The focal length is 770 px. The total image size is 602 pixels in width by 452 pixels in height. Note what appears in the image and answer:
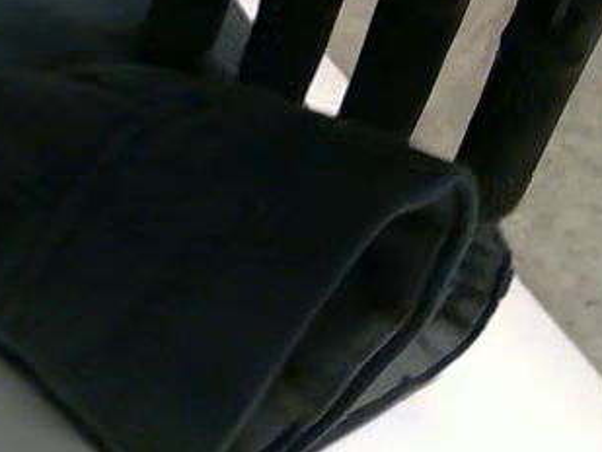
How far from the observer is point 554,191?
0.56 meters

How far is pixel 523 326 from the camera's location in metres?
0.47

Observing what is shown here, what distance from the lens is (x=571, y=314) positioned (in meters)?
0.55

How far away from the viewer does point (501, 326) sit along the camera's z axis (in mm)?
443

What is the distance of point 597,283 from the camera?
54.3 centimetres

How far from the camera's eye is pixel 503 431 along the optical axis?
1.121 ft

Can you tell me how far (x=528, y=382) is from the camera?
1.341 feet

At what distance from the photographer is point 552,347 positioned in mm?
492

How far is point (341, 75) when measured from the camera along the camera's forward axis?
625 millimetres
